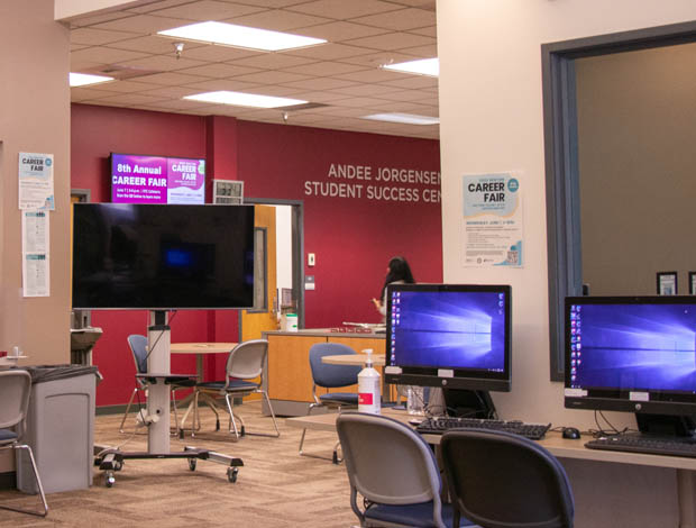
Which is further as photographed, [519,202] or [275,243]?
[275,243]

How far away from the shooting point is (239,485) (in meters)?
7.08

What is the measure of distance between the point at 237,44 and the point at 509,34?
455 centimetres

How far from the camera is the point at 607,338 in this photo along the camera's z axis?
3.92 m

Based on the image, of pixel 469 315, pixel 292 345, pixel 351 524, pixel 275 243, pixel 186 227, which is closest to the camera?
pixel 469 315

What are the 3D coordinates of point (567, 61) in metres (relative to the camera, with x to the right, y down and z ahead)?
(0.93, -0.86, 4.45)

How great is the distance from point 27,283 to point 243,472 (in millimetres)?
2026

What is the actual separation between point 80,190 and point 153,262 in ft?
13.5

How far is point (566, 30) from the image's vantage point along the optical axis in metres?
4.38

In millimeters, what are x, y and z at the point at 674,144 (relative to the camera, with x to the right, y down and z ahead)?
(2317, -850, 7469)

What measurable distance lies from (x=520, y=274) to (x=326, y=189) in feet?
28.6

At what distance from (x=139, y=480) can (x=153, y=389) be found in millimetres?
631

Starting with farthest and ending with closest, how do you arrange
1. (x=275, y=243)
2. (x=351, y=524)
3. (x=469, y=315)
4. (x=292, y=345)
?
(x=275, y=243) > (x=292, y=345) > (x=351, y=524) > (x=469, y=315)

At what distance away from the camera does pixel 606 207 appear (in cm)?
780

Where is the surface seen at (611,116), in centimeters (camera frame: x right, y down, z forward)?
(192, -108, 767)

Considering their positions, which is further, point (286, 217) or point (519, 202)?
point (286, 217)

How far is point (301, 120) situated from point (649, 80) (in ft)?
18.6

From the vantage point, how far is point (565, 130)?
439 cm

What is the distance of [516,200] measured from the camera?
4.47 m

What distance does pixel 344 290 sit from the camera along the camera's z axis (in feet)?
43.4

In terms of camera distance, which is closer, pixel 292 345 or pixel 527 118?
pixel 527 118

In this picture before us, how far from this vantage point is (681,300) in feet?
12.4

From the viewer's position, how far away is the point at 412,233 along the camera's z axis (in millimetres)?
14078
